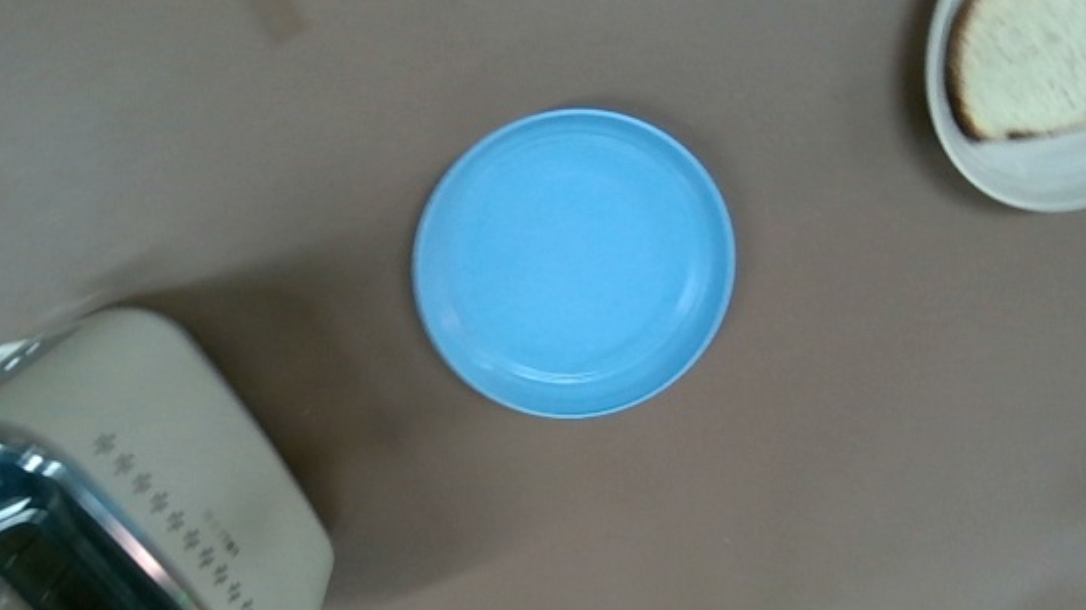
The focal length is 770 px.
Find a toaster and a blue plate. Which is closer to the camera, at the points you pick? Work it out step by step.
Toaster: pixel (92, 495), depth ~ 35.8 cm
Blue plate: pixel (574, 252), depth ~ 48.9 cm
Compare the depths: 35.8 < 48.9
Closer: toaster
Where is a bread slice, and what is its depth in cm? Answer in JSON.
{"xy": [1057, 46], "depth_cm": 44.4}
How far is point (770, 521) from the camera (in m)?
0.600
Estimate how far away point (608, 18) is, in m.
0.440
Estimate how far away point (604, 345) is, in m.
0.518
